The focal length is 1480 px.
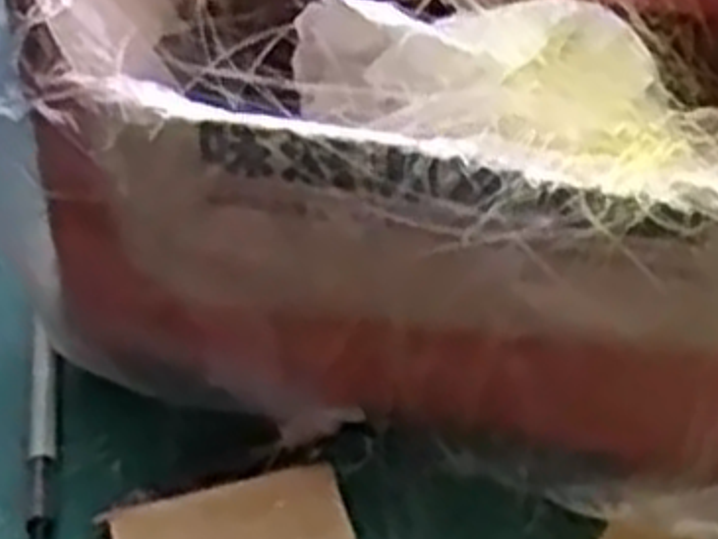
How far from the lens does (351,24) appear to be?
0.525 m

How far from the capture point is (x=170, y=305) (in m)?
0.463

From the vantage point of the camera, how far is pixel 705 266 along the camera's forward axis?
1.338 ft

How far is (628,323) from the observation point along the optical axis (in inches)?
16.50

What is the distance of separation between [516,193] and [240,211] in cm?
8.8

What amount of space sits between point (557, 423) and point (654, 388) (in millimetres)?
30

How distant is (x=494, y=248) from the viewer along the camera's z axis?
0.407 meters

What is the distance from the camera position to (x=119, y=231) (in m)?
0.461

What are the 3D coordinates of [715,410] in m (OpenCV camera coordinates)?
(0.100, 0.039, 0.425)

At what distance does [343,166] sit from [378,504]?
0.116 metres

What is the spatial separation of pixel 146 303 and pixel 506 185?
5.12 inches

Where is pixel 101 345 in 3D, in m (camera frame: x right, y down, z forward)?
(-0.090, 0.026, 0.514)

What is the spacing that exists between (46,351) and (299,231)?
13.0 centimetres

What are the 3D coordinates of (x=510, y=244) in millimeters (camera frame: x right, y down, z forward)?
(41, -7, 407)

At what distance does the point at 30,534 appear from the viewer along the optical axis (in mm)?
469

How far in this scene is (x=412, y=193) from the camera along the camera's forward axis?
16.62 inches

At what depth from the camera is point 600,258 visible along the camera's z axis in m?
0.410

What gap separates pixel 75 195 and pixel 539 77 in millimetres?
158
